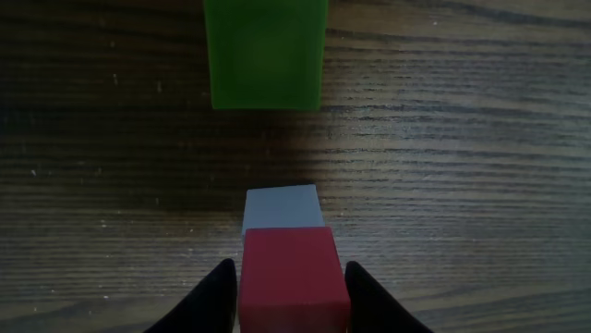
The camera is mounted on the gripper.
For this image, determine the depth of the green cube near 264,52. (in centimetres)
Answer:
About 6.6 centimetres.
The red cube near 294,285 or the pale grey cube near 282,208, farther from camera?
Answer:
The pale grey cube.
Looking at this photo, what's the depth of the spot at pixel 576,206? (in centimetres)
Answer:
About 12.7 centimetres.
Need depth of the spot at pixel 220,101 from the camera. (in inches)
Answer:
About 2.8 inches.
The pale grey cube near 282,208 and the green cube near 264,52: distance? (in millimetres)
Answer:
About 53 millimetres.
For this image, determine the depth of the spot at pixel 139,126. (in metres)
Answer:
About 0.098 metres.
